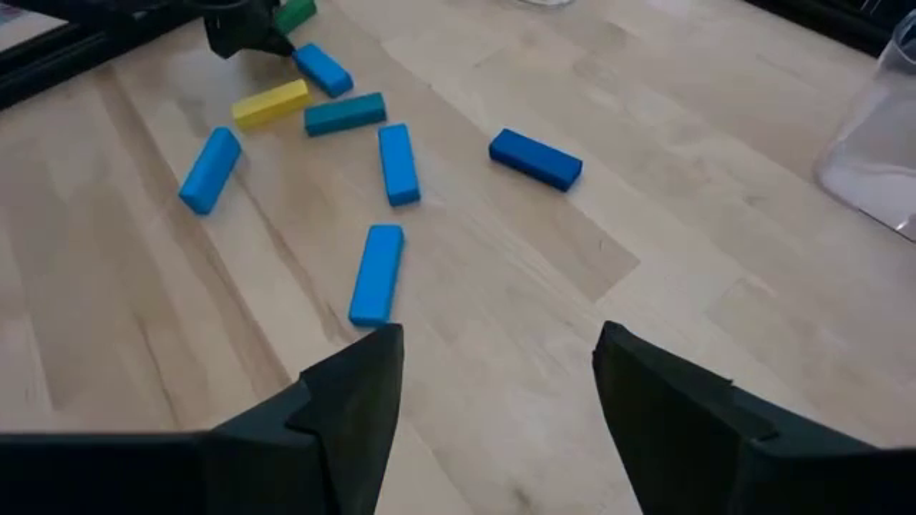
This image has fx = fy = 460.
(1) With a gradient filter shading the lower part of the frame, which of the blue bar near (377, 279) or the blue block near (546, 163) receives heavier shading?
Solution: the blue bar
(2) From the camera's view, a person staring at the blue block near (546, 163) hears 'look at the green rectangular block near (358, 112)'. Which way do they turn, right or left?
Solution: left
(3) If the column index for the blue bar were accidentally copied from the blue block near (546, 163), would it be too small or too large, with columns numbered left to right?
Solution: too large
